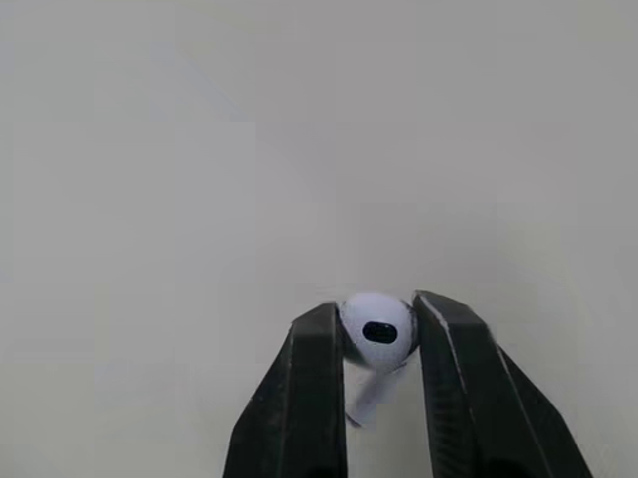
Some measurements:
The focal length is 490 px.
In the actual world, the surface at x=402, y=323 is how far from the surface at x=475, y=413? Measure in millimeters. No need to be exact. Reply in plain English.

About 29 millimeters.

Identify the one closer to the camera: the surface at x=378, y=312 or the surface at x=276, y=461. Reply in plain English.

The surface at x=276, y=461, I think.

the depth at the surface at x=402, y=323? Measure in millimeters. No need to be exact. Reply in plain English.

The depth is 90 millimeters.

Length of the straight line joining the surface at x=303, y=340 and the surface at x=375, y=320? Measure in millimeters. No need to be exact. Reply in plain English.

Looks like 20 millimeters.

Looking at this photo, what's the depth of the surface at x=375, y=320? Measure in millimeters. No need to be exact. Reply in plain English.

The depth is 91 millimeters.

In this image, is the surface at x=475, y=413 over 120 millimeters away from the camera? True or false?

False

